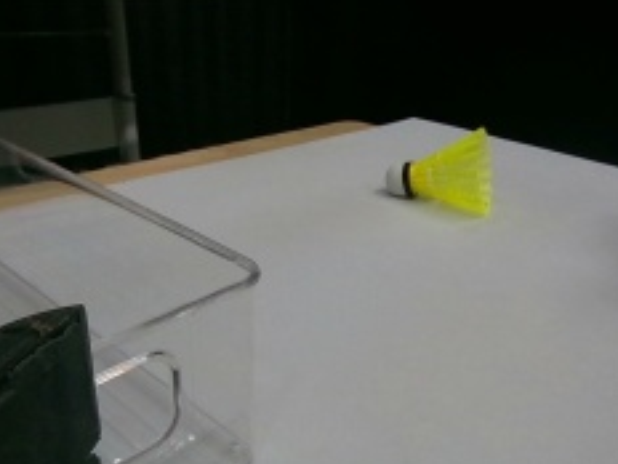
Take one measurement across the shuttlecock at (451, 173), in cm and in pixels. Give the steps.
Actual size ≈ 8.0 cm
Endpoints: (387, 173), (491, 173)
Size in the image = 491 − 387 = 104 px
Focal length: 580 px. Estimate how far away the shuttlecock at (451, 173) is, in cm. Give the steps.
Depth = focal length × actual size / size in the image = 580 × 8.0 / 104 = 44.6 cm
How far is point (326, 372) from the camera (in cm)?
26.3
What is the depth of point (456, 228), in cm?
42.0
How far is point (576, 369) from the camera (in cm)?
27.7
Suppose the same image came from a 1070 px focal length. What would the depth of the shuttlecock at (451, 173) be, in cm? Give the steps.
Depth = focal length × actual size / size in the image = 1070 × 8.0 / 104 = 82.3 cm
